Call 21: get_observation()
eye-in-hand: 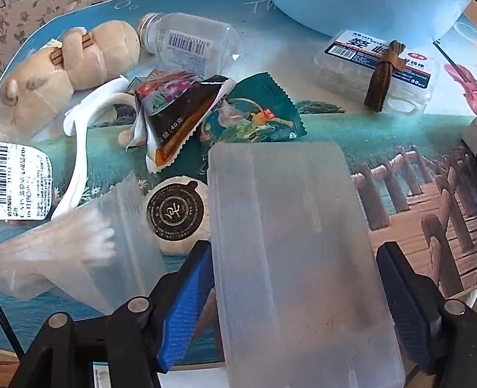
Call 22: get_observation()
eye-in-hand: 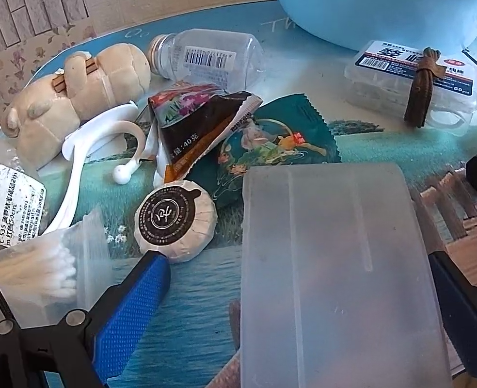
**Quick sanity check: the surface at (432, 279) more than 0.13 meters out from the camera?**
No.

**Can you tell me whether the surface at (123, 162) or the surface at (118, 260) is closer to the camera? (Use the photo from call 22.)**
The surface at (118, 260).

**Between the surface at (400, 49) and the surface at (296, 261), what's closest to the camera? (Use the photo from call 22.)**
The surface at (296, 261).

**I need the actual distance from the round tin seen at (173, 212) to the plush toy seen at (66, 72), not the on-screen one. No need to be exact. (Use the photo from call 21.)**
Around 0.12 meters.

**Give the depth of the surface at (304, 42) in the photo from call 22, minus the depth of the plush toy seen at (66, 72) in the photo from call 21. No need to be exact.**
0.05 meters.

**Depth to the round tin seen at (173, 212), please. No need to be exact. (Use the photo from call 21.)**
Around 0.15 meters.

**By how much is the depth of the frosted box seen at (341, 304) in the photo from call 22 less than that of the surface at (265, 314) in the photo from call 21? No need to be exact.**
0.02 meters.

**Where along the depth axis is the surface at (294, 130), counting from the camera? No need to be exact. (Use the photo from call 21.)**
Around 0.16 meters.

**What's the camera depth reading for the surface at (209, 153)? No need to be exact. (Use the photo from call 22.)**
Around 0.15 meters.

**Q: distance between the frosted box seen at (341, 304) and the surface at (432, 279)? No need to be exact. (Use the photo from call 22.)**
Around 0.03 meters.

